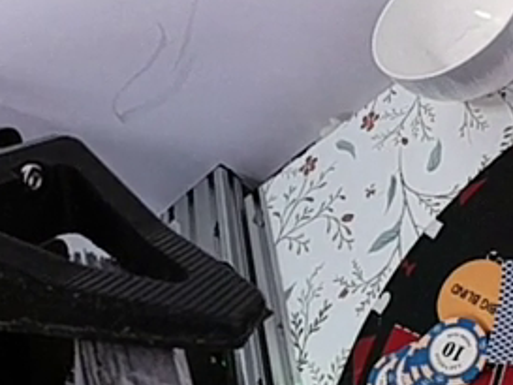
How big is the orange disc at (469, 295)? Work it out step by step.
True size ≈ 3.4 cm
Edge pixels: (465, 315), (477, 260)
Size in pixels = √((477 − 465)² + (315 − 260)²) = 56 px
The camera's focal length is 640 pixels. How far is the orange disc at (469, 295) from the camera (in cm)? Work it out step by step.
Distance = focal length × true size / size in pixels = 640 × 3.4 / 56 = 38.9 cm
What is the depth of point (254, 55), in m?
0.527
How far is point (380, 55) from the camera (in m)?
0.415
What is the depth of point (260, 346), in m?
0.469
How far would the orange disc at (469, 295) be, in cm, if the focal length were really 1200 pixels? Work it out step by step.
Distance = focal length × true size / size in pixels = 1200 × 3.4 / 56 = 72.9 cm
